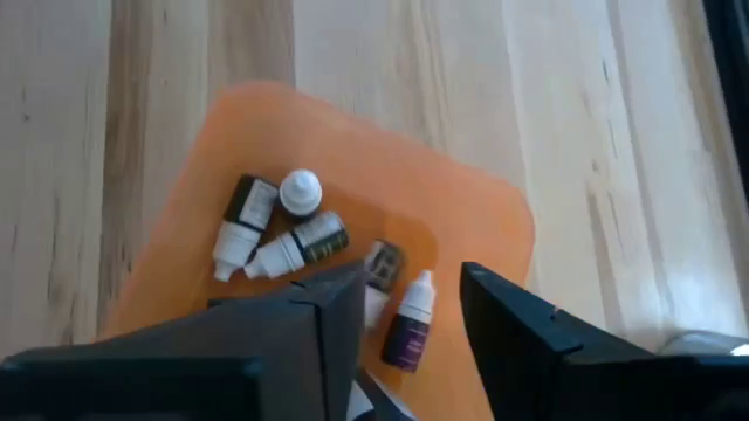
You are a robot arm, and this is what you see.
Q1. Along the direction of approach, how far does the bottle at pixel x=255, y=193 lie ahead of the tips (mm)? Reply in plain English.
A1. The approach-axis offset between the TCP and the bottle at pixel x=255, y=193 is 56 mm.

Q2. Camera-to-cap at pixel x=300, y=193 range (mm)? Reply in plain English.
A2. The cap at pixel x=300, y=193 lies at roughly 154 mm from the camera.

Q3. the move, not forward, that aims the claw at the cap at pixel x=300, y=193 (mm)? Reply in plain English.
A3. Centering the claw on the cap at pixel x=300, y=193 means moving it 44 mm to the left and 9 mm up.

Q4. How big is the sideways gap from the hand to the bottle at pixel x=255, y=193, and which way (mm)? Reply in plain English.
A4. The horizontal offset in the image from the tool tip to the bottle at pixel x=255, y=193 is 64 mm to the left.

